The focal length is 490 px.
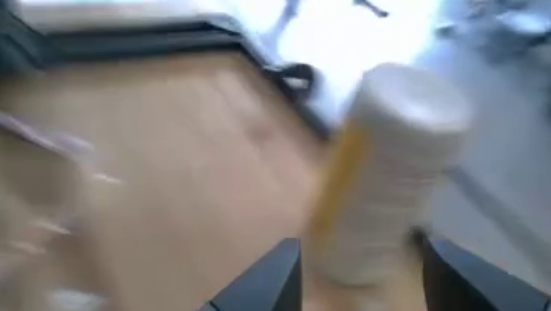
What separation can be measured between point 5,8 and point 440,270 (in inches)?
25.95

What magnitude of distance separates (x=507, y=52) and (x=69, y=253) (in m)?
3.53

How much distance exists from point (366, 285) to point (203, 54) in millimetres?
457

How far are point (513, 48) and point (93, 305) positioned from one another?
366.5 cm

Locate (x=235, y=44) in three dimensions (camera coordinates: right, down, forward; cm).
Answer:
(-6.3, -17.9, 81.4)

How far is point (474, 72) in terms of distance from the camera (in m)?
3.01

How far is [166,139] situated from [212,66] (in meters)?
0.19

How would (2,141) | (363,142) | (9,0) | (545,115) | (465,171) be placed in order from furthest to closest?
(545,115) → (465,171) → (9,0) → (2,141) → (363,142)

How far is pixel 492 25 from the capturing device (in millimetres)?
3655

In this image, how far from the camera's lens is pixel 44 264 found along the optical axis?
0.46 meters

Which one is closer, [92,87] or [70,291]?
[70,291]

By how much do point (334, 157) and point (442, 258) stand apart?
363mm

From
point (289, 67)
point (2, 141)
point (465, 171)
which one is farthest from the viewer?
point (465, 171)

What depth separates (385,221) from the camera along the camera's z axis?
1.462ft

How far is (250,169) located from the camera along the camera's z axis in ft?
2.01

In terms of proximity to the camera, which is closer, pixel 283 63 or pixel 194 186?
pixel 194 186

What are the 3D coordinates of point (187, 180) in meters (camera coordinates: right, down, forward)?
(-0.099, 0.029, 0.576)

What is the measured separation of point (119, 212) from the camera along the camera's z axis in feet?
1.71

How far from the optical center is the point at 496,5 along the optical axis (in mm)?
3918

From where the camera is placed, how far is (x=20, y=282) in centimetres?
44.3

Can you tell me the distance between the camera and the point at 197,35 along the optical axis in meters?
0.80

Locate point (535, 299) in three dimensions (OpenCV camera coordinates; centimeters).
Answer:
(3.9, 2.2, 7.0)

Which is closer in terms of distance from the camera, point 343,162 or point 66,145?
point 343,162
